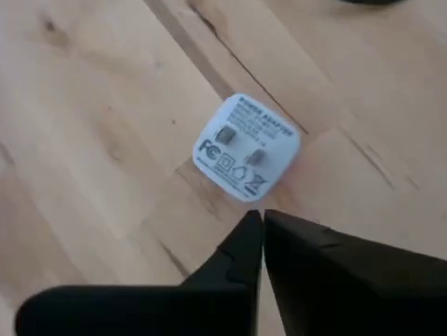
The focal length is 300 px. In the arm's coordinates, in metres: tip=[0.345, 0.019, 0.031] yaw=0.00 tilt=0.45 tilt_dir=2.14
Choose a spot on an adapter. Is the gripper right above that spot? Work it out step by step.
Adapter: pixel (247, 159)
Going straight down, the gripper lands at: (272, 210)
Error right in the image ≈ -0.011 m
Error up in the image ≈ 0.024 m
Image right, in the arm's axes = (cos(yaw), sin(yaw)) = (cos(0.00), sin(0.00)) = (1.000, 0.000)
Image up, in the arm's axes = (-sin(yaw), cos(yaw)) = (0.000, 1.000)
Move = error right · image right + error up · image up = -0.011 · (1.000, 0.000) + 0.024 · (0.000, 1.000) = (-0.011, 0.024) m
Target = tip + move = (0.345, 0.019) + (-0.011, 0.024) = (0.334, 0.043) m
Length of the move = √((-0.011)² + 0.024²) = 0.026 m
Lined up (within 0.02 m)? 0.026 ≥ 0.02, so no
